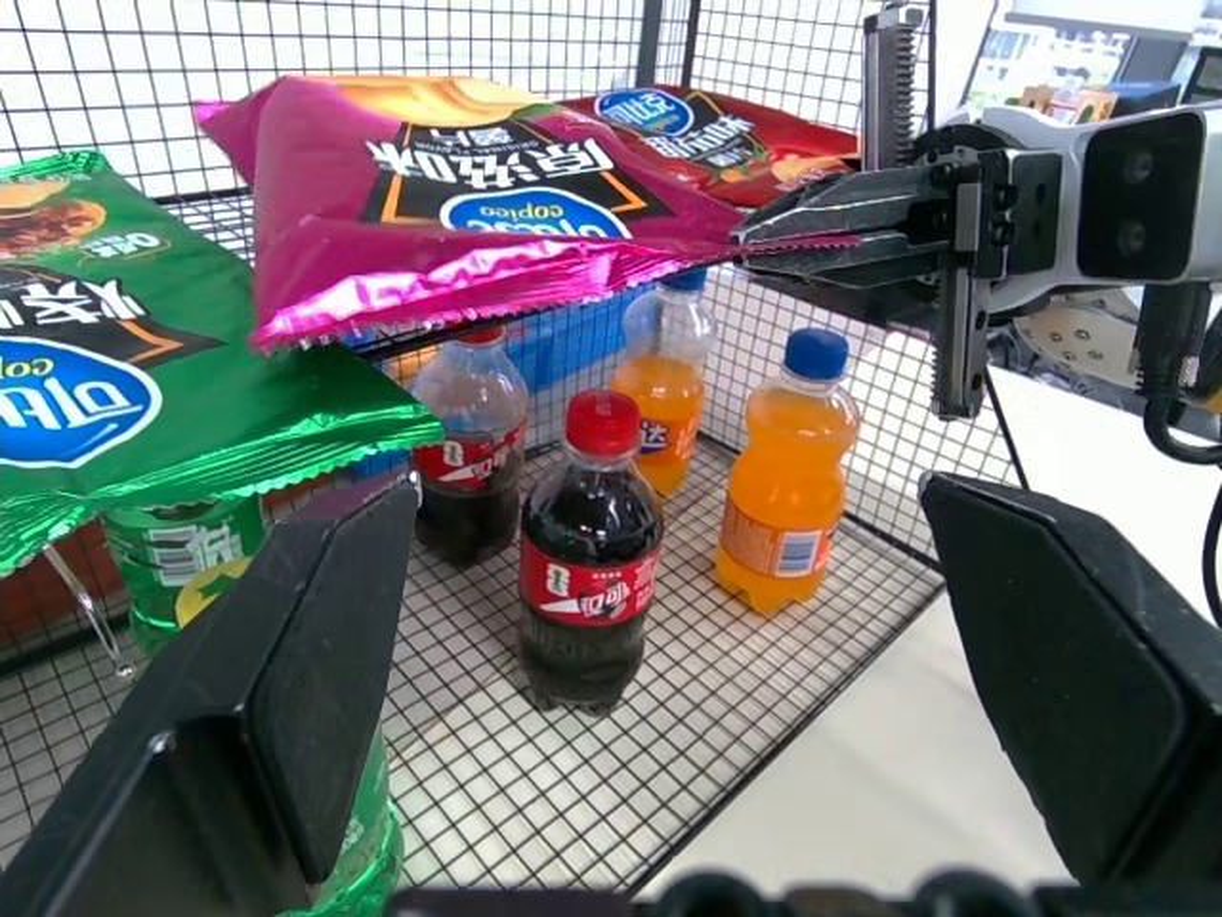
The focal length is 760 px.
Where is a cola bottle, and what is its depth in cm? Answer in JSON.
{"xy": [592, 516], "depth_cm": 29.8}
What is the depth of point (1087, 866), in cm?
7.0
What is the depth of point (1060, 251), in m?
0.211
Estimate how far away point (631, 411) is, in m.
0.290
